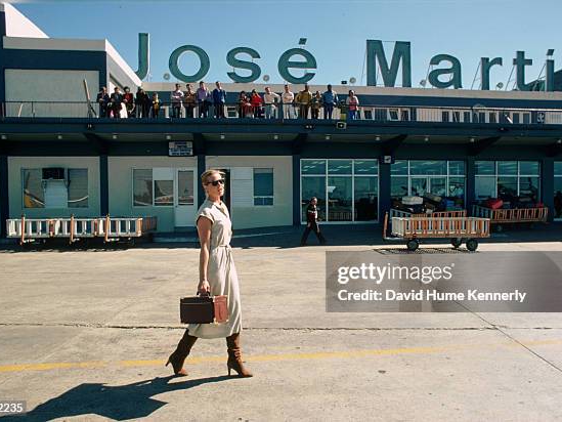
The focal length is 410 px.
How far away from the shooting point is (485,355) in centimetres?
472

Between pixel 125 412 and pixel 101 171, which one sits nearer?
pixel 125 412

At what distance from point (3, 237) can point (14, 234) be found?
10.4 feet

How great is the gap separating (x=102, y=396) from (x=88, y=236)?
13.0 metres

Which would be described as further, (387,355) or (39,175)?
(39,175)

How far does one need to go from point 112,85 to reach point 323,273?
17.2 meters

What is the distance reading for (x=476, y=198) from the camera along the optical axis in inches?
865

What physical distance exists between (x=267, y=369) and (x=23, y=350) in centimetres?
294

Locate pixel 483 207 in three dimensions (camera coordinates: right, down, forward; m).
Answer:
(9.68, -0.17, 20.10)

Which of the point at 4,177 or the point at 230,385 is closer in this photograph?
the point at 230,385

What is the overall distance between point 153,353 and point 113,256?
30.2 ft

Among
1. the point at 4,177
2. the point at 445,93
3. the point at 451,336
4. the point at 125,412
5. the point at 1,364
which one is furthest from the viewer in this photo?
the point at 445,93

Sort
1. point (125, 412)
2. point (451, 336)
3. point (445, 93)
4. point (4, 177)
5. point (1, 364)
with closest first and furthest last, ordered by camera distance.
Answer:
point (125, 412)
point (1, 364)
point (451, 336)
point (4, 177)
point (445, 93)

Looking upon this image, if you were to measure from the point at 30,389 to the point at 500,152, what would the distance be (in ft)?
76.5

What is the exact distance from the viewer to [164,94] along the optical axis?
25.1 m

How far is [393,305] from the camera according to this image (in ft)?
22.9

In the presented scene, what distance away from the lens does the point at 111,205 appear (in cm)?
1959

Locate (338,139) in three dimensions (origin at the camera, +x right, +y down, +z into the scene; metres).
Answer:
(2.75, -3.43, 20.06)

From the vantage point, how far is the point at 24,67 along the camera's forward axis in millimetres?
19343

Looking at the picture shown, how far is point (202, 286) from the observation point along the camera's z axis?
385cm

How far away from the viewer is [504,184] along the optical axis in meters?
22.4

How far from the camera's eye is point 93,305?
6.92 meters

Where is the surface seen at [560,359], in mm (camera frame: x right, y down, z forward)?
(3060, 1621, 4633)
